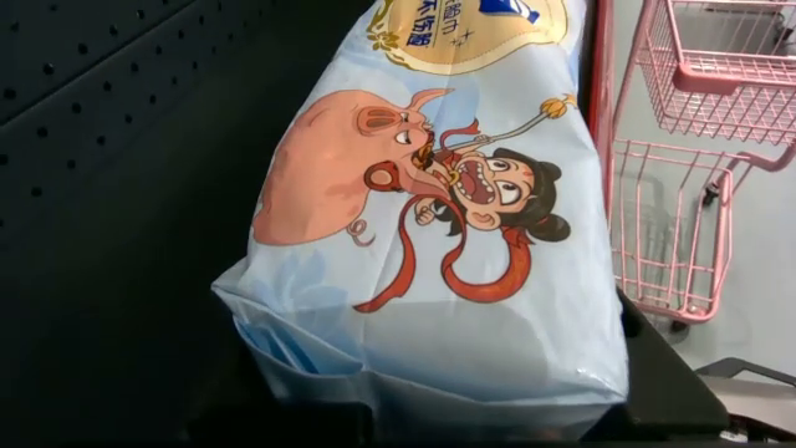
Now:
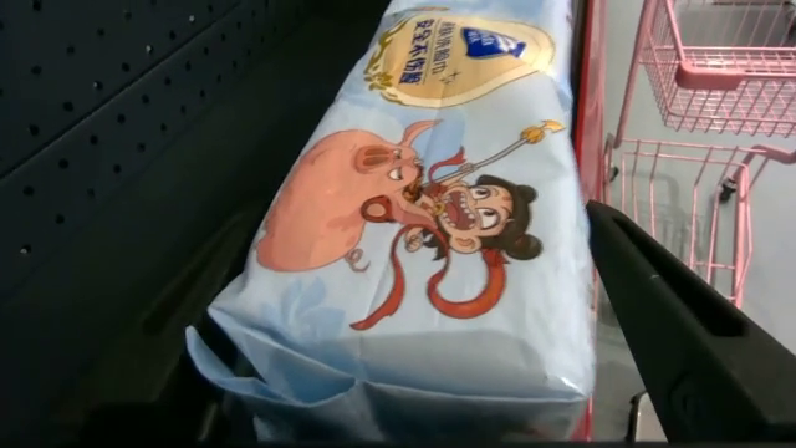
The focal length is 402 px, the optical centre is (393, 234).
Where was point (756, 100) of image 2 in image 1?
[750, 107]
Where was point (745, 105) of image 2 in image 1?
[738, 111]
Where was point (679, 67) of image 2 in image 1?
[678, 69]
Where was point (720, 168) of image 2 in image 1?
[706, 173]
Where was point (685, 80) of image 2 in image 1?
[683, 82]
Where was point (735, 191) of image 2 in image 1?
[718, 195]
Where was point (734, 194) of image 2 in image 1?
[717, 199]
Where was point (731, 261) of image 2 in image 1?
[711, 265]
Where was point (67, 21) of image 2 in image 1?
out of view
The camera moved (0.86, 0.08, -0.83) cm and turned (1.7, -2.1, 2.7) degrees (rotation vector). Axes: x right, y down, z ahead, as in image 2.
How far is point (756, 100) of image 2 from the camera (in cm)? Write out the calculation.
Same point in image 1: (750, 107)
Lens distortion: small
Without the rotation = (750, 107) rotated by (-1.7, 2.1, -2.7) degrees = (767, 99)
Parallax in x = 767 − 756 = 11 px
Pixels from centre = 767 − 393 = 374 px
Depth = (focal length × move right − pixels from centre × move ahead) ÷ parallax = (402 × 0.86 − 374 × (-0.83)) ÷ 11 = (345.72 − (-310.42)) ÷ 11 = 656.14 ÷ 11 = 59.6 cm
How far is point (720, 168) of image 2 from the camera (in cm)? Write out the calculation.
Same point in image 1: (706, 173)
Lens distortion: small
Without the rotation = (706, 173) rotated by (-1.7, 2.1, -2.7) degrees = (726, 168)
Parallax in x = 726 − 720 = 6 px, too small to triangulate
Depth by eye ≈ 124.5 cm
